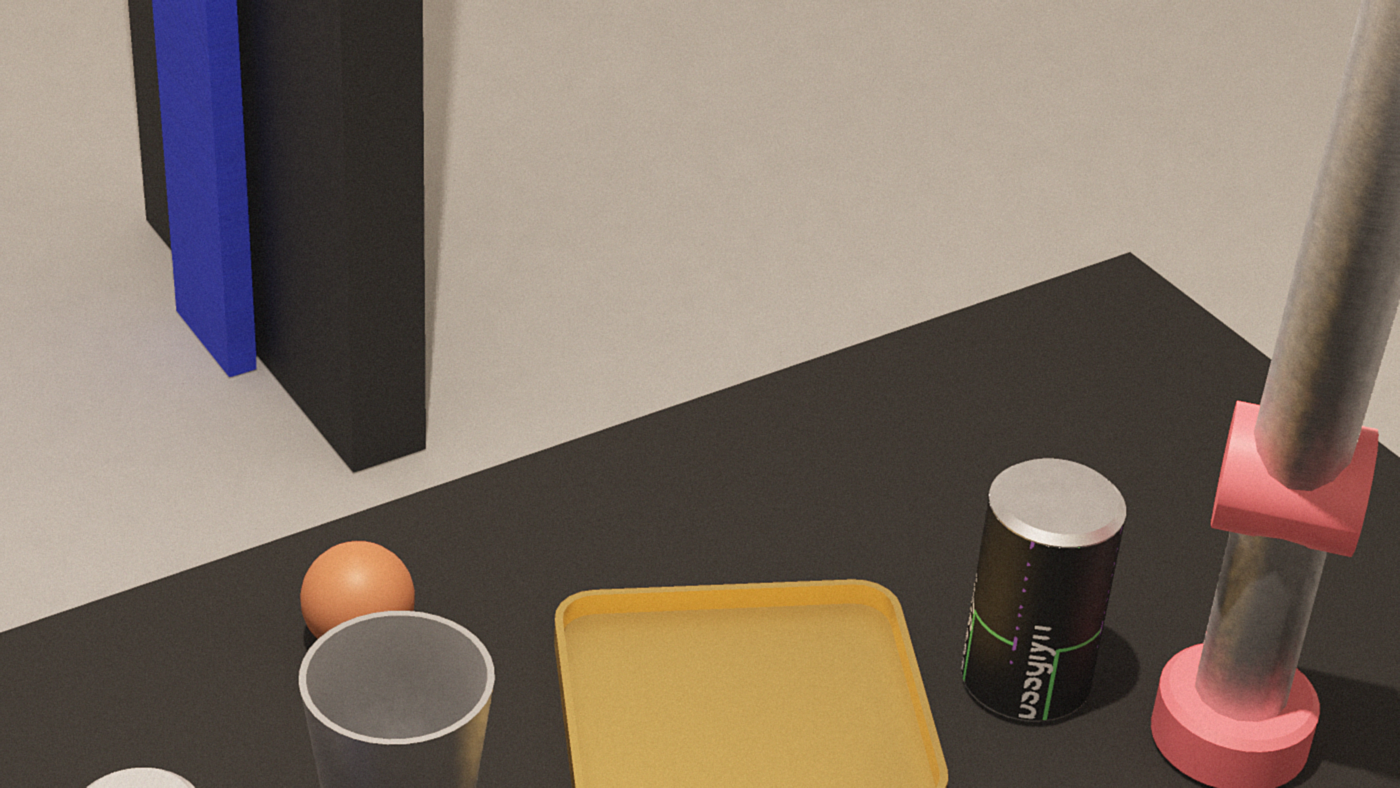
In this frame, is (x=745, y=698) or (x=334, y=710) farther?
(x=745, y=698)

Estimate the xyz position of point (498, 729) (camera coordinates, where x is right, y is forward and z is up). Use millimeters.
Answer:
(-99, 1266, -164)

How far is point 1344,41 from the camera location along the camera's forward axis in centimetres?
375.4

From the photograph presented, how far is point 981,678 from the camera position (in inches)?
50.67

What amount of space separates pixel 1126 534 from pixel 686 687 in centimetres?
27.8

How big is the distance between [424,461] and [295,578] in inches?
59.24

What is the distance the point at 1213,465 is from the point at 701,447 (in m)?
0.292

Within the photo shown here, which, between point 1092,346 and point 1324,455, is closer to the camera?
point 1324,455

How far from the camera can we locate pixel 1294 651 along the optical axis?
4.039 ft

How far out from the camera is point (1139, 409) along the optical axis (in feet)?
4.950

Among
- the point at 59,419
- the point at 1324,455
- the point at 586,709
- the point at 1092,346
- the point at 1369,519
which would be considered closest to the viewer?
the point at 1324,455

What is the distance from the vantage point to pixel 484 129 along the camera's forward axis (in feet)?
11.215

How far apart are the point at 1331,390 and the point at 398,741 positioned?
42.6cm

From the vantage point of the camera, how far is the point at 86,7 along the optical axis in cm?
361.9

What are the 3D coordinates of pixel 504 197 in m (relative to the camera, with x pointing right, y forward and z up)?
(-0.249, 3.288, 0.250)

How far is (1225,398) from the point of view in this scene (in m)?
1.522

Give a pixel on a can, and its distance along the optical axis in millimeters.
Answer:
(1042, 589), 1235 millimeters

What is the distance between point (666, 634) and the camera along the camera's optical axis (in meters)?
1.324
